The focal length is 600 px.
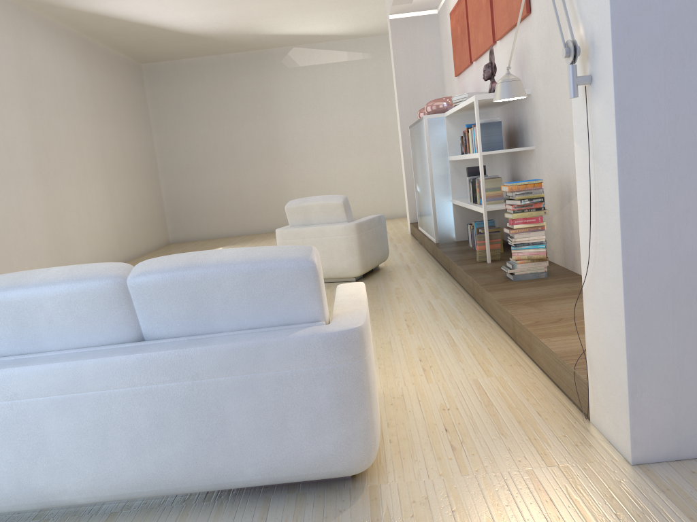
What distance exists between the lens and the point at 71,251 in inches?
319

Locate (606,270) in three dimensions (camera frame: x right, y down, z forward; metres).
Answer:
(0.87, 0.03, 2.04)

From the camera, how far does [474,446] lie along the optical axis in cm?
227

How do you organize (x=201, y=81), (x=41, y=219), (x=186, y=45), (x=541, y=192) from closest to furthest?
(x=541, y=192) → (x=41, y=219) → (x=186, y=45) → (x=201, y=81)

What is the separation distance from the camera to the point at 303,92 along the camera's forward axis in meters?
11.9

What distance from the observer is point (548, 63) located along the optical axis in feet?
14.5

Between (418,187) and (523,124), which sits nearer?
(523,124)

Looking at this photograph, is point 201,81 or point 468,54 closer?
point 468,54

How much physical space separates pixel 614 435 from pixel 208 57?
37.3ft

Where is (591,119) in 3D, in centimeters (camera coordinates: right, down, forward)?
(81, -47, 202)

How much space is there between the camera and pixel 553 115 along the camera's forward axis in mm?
4446

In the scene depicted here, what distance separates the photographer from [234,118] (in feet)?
39.4

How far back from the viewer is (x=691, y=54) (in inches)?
71.5

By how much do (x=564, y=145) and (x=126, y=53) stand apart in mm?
9021

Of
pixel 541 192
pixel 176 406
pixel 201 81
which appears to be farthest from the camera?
pixel 201 81

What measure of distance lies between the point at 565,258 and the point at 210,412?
332 centimetres

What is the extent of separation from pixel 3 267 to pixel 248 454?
18.6 feet

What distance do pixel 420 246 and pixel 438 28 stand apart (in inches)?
135

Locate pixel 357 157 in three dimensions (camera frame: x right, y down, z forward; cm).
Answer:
(17, -208, 1212)

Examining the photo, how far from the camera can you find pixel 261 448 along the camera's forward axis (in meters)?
2.00

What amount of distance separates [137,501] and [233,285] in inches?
34.5

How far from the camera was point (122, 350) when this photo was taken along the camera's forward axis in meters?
2.01

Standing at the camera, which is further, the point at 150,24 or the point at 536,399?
the point at 150,24
